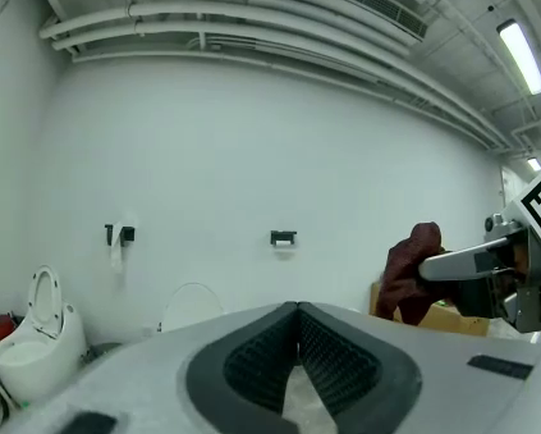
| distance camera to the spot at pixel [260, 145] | 1.41 m. |
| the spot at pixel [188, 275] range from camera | 1.28 m. |
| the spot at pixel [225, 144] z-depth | 1.36 m. |
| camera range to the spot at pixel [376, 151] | 1.59 m. |
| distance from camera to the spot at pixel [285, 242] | 1.32 m. |
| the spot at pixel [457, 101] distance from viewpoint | 1.32 m. |
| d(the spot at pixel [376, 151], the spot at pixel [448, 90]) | 1.10 m. |
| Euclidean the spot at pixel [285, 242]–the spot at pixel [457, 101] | 2.38 m. |
